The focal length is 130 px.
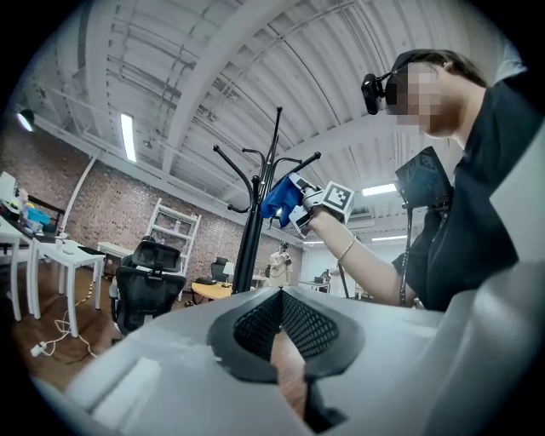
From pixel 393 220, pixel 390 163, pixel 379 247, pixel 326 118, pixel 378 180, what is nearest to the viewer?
pixel 326 118

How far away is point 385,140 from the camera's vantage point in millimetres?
1339

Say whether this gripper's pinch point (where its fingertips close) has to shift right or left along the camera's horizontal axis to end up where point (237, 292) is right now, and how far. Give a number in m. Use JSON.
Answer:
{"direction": "left", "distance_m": 0.113}

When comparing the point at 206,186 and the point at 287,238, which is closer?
the point at 206,186

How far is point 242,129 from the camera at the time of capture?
5.510ft

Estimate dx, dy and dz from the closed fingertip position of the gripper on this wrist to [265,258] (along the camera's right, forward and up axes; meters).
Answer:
(-0.419, 4.635, -1.369)

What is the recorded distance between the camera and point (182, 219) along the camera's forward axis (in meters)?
2.769

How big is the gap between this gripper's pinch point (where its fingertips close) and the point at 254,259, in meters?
0.262

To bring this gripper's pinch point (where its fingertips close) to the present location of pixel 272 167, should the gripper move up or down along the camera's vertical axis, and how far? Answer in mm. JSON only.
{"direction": "up", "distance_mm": 262}

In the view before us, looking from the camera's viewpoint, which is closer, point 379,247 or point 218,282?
point 218,282

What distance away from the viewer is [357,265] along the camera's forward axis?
22.6cm

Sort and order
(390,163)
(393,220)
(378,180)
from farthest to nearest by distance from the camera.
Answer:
(393,220) → (378,180) → (390,163)

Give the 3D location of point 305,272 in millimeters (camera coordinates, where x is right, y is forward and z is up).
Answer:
(1168, 4896, -2055)

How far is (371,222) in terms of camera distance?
314.2 centimetres

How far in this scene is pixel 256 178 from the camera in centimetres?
29.7

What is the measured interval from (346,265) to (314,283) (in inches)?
177.35

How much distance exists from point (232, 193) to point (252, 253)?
2917 millimetres

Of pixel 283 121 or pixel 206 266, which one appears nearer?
pixel 283 121

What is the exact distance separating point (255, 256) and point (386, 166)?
8.629 ft

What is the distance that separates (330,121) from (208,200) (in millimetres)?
3387

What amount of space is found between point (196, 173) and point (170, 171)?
2.630ft

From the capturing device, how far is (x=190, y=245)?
8.062 feet

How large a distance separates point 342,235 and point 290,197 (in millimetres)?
171

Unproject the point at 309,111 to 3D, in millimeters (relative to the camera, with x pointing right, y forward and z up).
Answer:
(419, 1298, 1382)

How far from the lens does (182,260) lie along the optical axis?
8.666 feet

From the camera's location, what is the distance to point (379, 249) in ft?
12.738

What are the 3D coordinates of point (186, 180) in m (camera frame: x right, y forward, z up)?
(-2.507, 3.106, 1.152)
